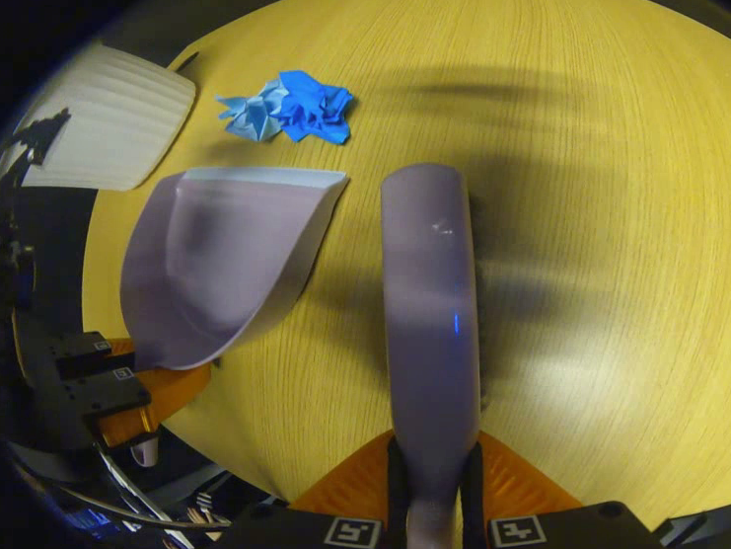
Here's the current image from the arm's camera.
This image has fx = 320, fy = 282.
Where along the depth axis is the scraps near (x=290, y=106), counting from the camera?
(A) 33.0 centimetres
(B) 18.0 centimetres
B
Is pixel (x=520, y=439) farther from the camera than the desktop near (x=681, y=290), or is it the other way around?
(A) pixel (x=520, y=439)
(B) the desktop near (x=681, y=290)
A
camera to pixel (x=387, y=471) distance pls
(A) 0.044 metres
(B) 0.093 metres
B
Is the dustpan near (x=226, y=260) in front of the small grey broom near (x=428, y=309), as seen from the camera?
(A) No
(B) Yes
A
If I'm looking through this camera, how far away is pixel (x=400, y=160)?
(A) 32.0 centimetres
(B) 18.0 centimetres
B
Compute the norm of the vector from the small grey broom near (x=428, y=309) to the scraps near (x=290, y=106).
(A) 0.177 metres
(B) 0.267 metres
A
